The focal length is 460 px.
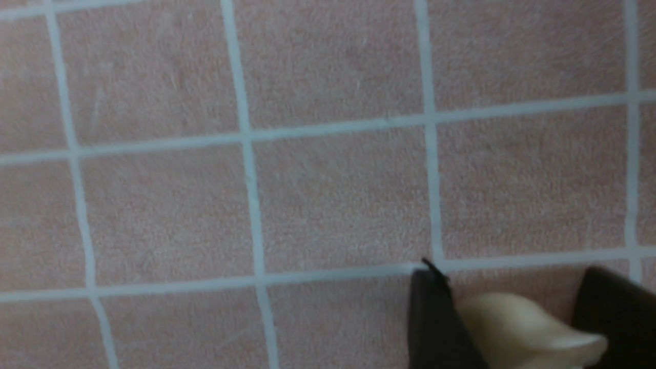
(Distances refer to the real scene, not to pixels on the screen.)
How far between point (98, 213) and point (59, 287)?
2.6 centimetres

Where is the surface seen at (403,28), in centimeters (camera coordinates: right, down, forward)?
(1.8, -4.0, 11.6)

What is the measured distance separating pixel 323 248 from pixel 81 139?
0.073 meters

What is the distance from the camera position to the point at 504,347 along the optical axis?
11.1cm

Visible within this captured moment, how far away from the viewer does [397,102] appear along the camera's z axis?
118 millimetres

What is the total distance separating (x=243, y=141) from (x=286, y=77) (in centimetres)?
2.0

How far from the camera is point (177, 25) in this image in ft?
0.398

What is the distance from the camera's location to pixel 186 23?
0.397 ft

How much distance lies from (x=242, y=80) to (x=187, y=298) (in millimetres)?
63

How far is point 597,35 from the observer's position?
112 millimetres

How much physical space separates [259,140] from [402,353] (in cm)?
7.0

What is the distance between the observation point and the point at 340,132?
121 mm

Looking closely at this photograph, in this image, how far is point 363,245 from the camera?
0.408 ft

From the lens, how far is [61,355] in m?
0.139

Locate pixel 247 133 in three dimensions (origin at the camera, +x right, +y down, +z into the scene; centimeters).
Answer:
(-2.2, -1.5, 12.3)

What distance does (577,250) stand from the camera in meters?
0.119

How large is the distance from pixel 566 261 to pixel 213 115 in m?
0.099

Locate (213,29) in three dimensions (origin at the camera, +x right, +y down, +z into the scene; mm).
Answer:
(-30, -42, 121)
